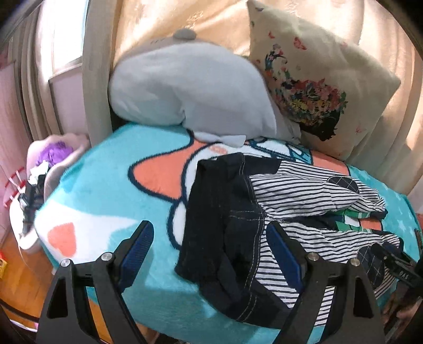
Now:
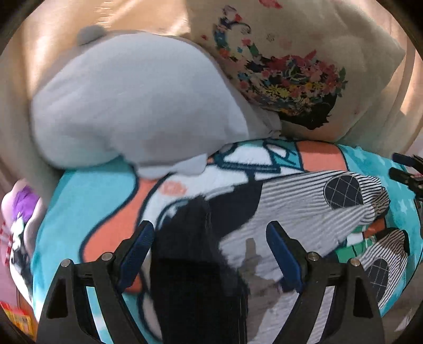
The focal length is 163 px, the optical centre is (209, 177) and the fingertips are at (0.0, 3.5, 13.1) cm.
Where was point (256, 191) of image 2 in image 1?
[277, 163]
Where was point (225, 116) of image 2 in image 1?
[263, 112]
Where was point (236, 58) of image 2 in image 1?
[276, 78]
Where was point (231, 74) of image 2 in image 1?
[271, 89]
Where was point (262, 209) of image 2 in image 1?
[280, 173]
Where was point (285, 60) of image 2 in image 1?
[306, 83]
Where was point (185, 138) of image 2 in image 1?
[234, 118]
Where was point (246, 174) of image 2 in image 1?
[271, 155]
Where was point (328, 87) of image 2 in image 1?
[333, 105]
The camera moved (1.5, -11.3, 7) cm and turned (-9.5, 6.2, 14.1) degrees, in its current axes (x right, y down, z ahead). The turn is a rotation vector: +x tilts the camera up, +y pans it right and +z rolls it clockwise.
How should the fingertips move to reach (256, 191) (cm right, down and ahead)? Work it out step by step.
Match in image 1: (277, 163)
Lens distortion: small
Corrected for the turn = (277, 163) rotated by (9.5, -6.2, -14.1) degrees = (251, 122)
Shift in y = 122 − 191 = -69 px
Pixels from centre = 122 − 177 = -55 px
Depth = (focal length × move down − pixels from centre × move ahead) ÷ shift = (163 × (-11.3) − (-55) × 7) ÷ (-69) = (-1841.9 − (-385)) ÷ (-69) = -1456.9 ÷ (-69) = 21.1 cm
Right of the camera = (x − centre x) × depth ÷ focal length = (256 − 209) × 21.1 ÷ 163 = 6.1 cm
Down from the camera = (y − centre y) × depth ÷ focal length = (191 − 177) × 21.1 ÷ 163 = 1.8 cm
From the fingertips = (right, down, depth) − fingertips = (6.1, 1.8, 21.1) − (0.0, 3.5, 13.1) = (6.1, -1.7, 8.0) cm
Is that point where the fingertips would close? no
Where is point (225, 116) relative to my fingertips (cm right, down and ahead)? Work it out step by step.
Match in image 1: (263, 112)
Lens distortion: too large to triangulate
Estimated depth ≈ 20.2 cm
Right of the camera ≈ 2.1 cm
Down from the camera ≈ -8.0 cm
From the fingertips = (right, down, depth) − fingertips = (2.1, -8.0, 20.2) − (0.0, 3.5, 13.1) = (2.1, -11.5, 7.1) cm
Is that point where the fingertips would close? no
